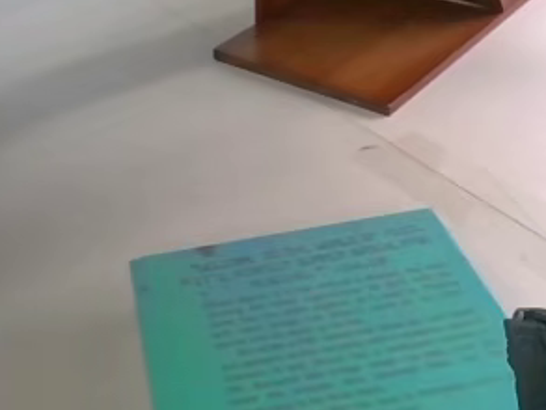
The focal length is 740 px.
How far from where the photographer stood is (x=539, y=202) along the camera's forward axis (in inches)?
17.34

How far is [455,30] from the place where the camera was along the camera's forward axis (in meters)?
0.595

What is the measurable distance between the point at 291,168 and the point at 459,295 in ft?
0.505

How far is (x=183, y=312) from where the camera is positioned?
1.112 ft

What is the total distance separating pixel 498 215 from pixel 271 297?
0.157 m

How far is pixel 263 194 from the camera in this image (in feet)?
1.469

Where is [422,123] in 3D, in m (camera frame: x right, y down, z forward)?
(0.096, -0.052, 0.505)

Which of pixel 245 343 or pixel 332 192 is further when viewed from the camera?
pixel 332 192

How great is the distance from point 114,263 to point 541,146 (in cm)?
27.4

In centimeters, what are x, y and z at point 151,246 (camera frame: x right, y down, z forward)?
(-6.9, 2.4, 41.4)

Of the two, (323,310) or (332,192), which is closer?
(323,310)

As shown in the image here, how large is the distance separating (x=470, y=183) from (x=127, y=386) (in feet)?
0.778

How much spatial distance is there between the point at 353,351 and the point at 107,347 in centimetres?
12.4

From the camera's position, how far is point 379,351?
0.324 meters

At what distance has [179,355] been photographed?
32.0 centimetres

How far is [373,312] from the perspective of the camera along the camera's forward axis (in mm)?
341

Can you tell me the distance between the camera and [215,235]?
422mm

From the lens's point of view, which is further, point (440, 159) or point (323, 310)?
point (440, 159)

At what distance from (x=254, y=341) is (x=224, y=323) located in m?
0.017

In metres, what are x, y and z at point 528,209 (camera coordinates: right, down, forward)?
(0.142, 0.004, 0.435)

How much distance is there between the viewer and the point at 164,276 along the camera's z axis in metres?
0.357
